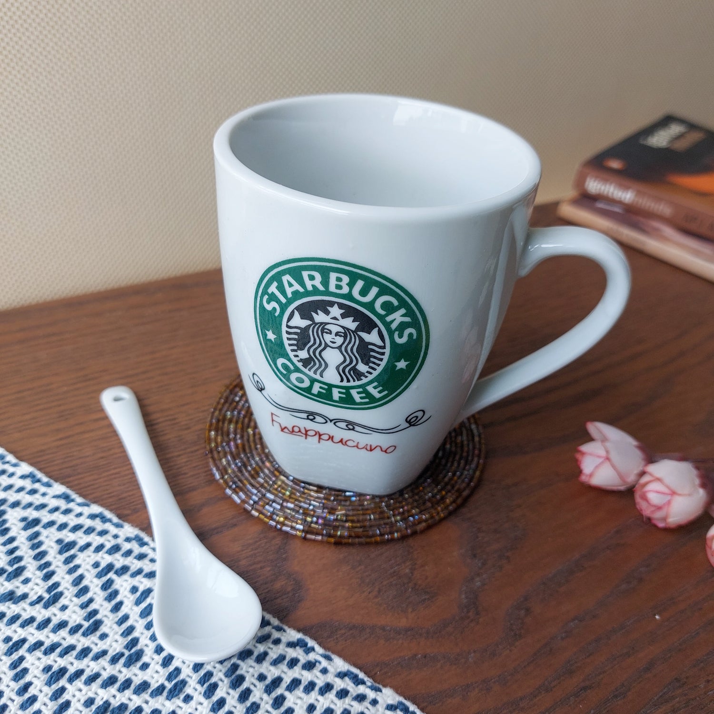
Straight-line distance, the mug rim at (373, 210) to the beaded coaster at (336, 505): 0.110 meters.
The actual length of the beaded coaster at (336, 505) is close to 0.086 meters.
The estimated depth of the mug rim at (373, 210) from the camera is 0.266 meters.
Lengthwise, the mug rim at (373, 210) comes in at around 0.090 meters.
